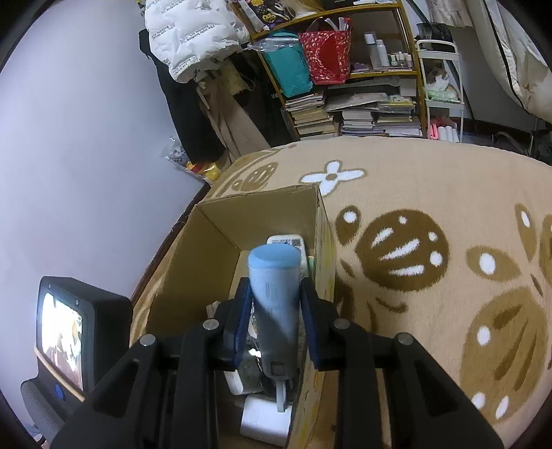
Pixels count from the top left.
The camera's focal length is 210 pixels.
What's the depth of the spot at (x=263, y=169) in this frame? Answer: ~46.5 centimetres
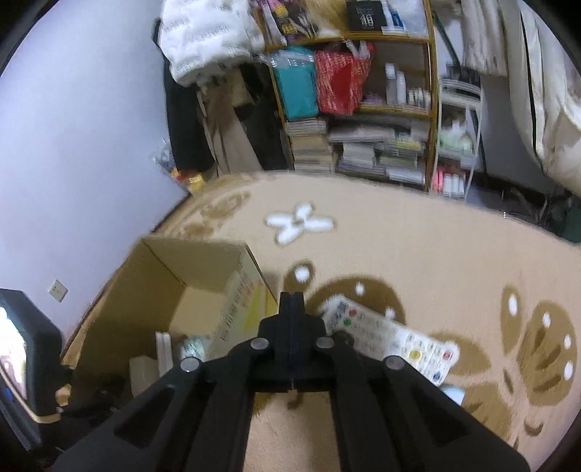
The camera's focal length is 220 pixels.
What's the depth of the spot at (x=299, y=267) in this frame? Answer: ~28.2 centimetres
